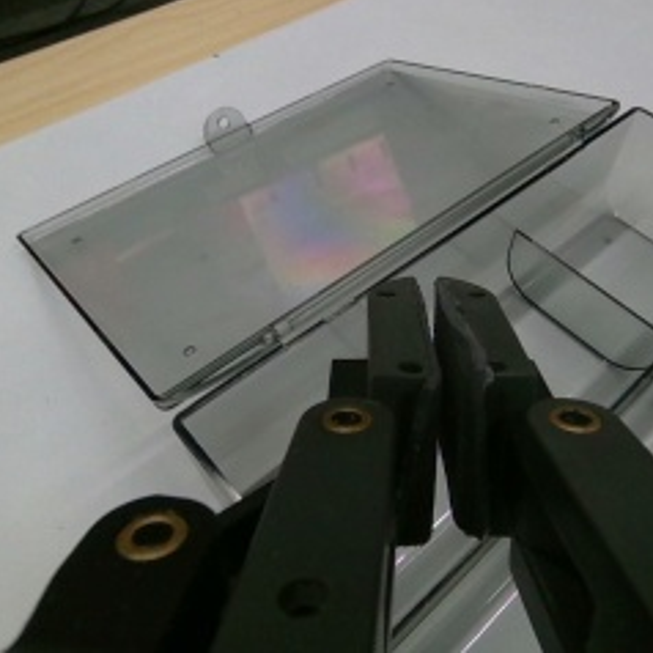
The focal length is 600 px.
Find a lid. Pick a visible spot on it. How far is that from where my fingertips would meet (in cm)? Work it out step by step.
Where the fingertips would meet: pixel (437, 334), depth ~ 11.2 cm
Lid: pixel (207, 259), depth ~ 21.3 cm
Forward = object depth - fingertip depth = 21.3 - 11.2 = 10.1 cm
Right of the fingertips ~ -7.3 cm
Down from the fingertips ~ -2.5 cm
Total distance = sqrt(forward**2 + right**2 + down**2) = sqrt(10.1**2 + (-7.3)**2 + (-2.5)**2) = 12.7 cm
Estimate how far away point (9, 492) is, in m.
0.163
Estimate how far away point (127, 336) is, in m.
0.193
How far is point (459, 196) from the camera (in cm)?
23.2
